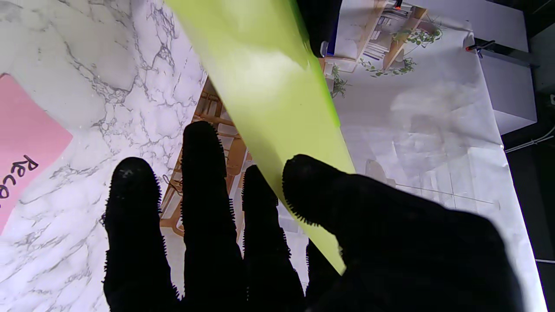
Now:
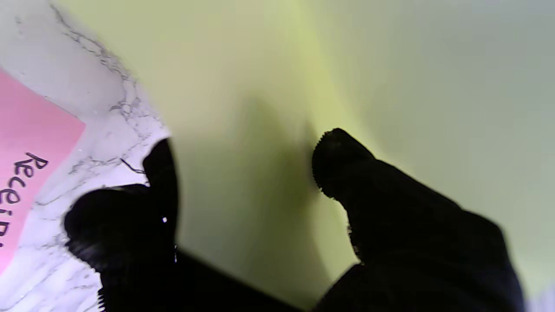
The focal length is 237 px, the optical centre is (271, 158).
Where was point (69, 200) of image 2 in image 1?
[44, 202]
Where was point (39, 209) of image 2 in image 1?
[20, 207]
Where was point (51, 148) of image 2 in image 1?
[42, 154]
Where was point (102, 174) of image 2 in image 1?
[75, 182]
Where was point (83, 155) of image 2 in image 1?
[63, 163]
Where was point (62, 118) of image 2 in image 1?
[54, 129]
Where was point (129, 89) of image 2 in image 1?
[109, 110]
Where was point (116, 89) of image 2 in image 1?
[100, 110]
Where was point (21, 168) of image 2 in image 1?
[17, 168]
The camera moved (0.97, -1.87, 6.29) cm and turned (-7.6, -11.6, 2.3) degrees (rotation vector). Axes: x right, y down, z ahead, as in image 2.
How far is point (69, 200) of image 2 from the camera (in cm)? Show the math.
In image 1: (44, 202)
Lens distortion: small
Corrected for the turn = (44, 202) rotated by (7.6, 11.6, -2.3) degrees = (126, 173)
Shift in x = 126 - 69 = 57 px
Pixels from centre = 126 - 271 = -145 px
Depth = (focal length · move right - pixels from centre · move ahead) / shift = (237 · 0.97 - (-145) · 6.29) / 57 = (229.89 - (-912.05)) / 57 = 1141.94 / 57 = 20.0 cm
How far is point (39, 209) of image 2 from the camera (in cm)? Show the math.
In image 1: (20, 207)
Lens distortion: too large to triangulate
Estimated depth ≈ 17.9 cm
